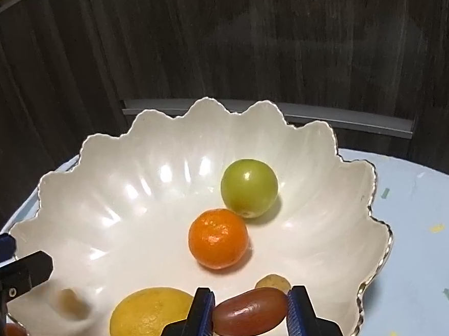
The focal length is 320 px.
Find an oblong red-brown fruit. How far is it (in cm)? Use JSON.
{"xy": [255, 312], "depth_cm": 11.3}
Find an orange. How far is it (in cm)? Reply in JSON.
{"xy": [218, 233], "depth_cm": 22.1}
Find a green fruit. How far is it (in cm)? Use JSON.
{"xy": [249, 186], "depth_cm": 24.3}
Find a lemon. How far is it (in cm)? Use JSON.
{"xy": [138, 319], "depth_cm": 16.1}
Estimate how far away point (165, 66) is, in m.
0.524
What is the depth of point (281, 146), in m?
0.279
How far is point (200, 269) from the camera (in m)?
0.245
